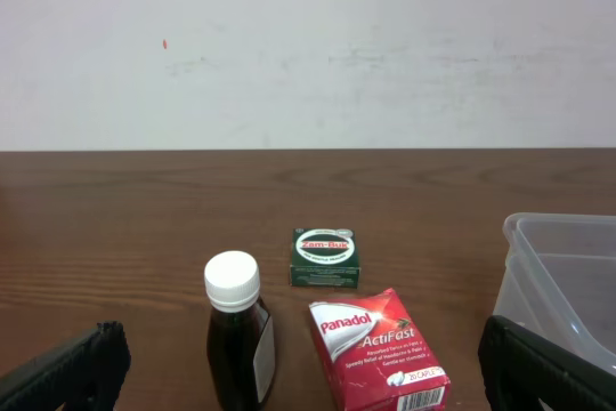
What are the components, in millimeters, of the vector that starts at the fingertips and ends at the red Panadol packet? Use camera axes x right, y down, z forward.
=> [58, 71, 133]
